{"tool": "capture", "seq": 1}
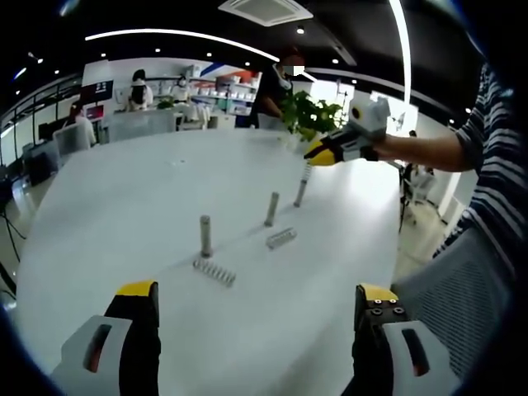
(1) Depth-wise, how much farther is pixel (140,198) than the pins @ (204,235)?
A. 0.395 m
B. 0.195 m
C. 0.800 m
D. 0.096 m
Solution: D
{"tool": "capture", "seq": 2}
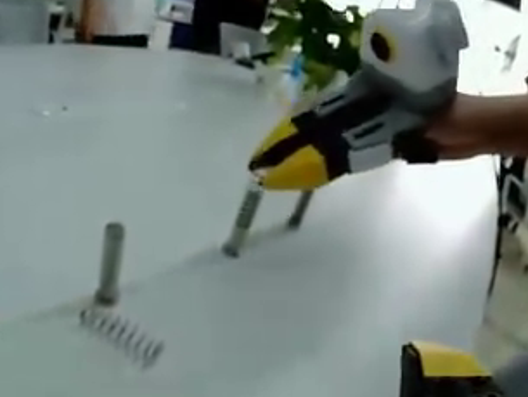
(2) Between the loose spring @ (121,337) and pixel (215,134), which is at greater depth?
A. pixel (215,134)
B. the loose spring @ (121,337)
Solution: A
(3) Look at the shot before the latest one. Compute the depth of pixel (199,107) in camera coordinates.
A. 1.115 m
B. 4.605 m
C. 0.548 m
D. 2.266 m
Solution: D
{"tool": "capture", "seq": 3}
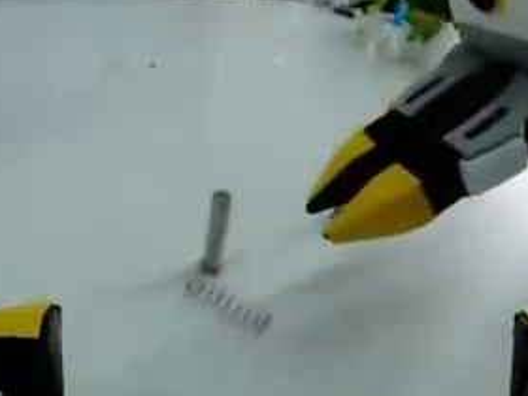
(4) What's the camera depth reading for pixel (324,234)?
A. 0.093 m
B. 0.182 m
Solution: B
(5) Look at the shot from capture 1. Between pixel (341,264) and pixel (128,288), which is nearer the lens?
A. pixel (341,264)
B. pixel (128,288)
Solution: B
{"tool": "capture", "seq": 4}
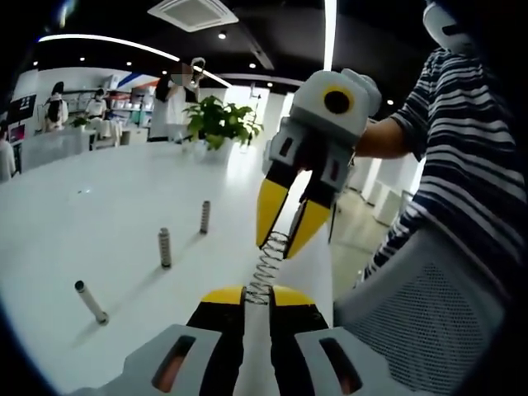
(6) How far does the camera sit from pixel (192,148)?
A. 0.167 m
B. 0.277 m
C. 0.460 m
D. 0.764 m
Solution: D
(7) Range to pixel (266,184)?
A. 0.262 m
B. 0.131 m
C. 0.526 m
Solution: B
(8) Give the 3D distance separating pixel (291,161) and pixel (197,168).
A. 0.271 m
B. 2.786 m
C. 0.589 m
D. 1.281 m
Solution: C
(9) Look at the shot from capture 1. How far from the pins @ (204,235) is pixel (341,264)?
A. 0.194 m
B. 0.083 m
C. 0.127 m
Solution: A
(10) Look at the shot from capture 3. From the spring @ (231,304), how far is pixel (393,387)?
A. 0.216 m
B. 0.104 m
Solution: B
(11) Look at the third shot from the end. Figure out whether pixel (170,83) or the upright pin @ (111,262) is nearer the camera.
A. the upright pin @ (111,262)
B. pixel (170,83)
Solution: A
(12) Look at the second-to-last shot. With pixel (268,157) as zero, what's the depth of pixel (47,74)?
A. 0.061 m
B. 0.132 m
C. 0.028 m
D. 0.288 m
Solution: A
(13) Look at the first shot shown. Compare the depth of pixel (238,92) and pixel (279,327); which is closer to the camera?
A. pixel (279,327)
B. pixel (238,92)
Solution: A
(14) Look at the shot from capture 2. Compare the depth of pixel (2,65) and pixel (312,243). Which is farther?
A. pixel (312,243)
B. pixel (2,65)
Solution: B
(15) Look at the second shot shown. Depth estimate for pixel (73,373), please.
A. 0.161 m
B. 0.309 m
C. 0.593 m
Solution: A
